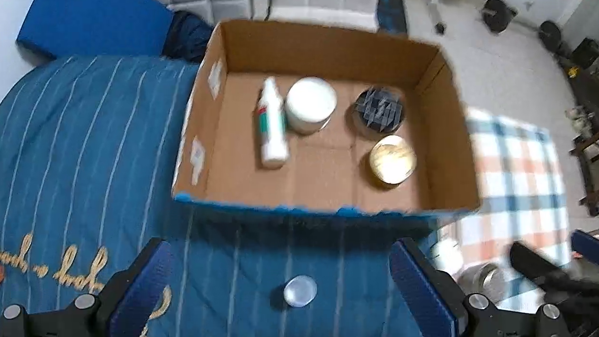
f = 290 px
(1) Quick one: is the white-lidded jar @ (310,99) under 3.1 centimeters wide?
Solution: no
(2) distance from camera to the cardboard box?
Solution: approximately 42.4 centimeters
